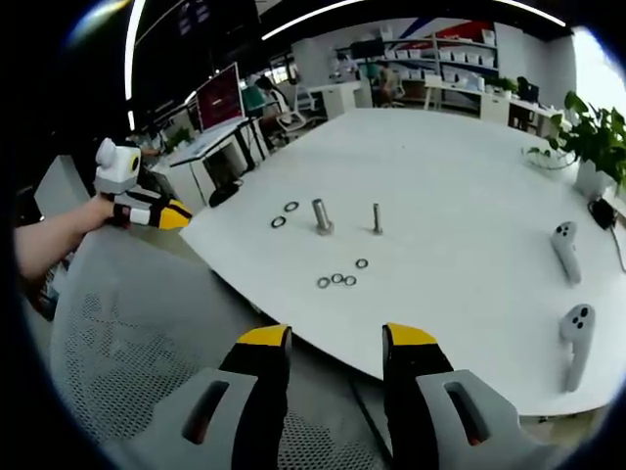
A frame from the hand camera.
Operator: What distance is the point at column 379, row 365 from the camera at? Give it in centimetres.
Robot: 20.2 centimetres.
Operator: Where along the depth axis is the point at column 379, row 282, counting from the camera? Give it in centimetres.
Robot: 28.4 centimetres.
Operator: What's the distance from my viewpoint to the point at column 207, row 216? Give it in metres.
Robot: 0.547 metres.
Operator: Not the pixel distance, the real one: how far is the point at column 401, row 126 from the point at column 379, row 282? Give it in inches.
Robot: 28.2 inches.
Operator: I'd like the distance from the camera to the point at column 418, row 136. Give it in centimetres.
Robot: 62.8 centimetres.
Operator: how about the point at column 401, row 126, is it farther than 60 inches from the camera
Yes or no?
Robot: No.
